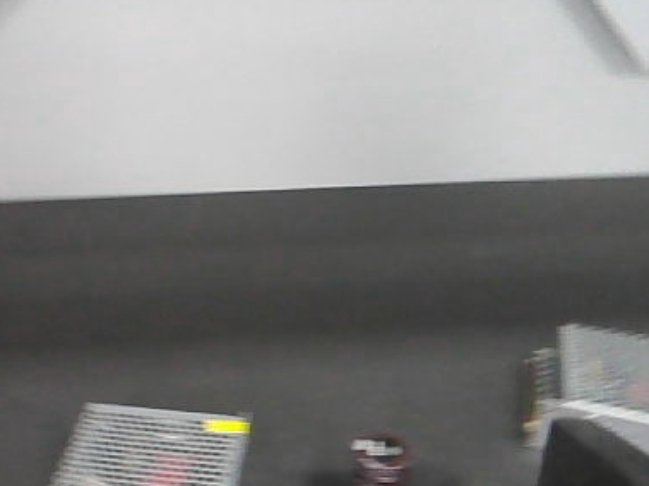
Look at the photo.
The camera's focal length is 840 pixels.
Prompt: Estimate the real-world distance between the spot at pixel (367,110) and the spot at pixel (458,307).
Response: 269 mm

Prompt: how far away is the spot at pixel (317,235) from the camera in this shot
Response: 831 mm

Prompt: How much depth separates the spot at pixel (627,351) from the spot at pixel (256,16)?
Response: 208 mm

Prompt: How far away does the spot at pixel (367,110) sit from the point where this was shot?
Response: 900 mm

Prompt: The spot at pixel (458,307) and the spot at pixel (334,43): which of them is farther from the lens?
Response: the spot at pixel (334,43)

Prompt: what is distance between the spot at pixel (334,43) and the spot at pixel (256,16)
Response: 85 mm

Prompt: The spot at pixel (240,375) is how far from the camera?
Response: 620 mm

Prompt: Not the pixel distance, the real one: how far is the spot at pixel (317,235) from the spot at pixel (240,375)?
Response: 243 mm

